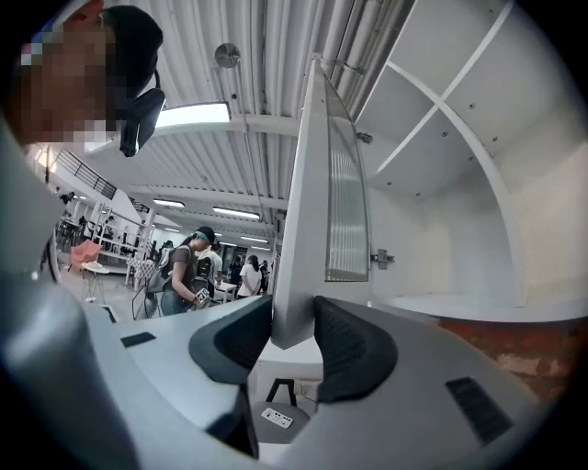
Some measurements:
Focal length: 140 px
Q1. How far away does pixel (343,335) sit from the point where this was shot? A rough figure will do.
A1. 6 cm

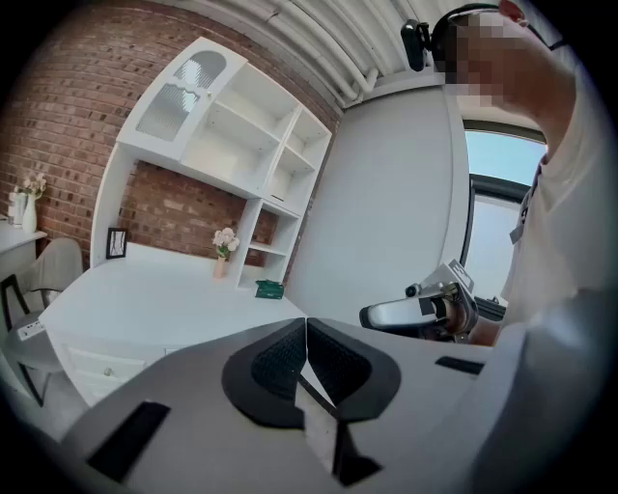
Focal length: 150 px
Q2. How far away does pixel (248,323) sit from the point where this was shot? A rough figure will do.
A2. 51 cm

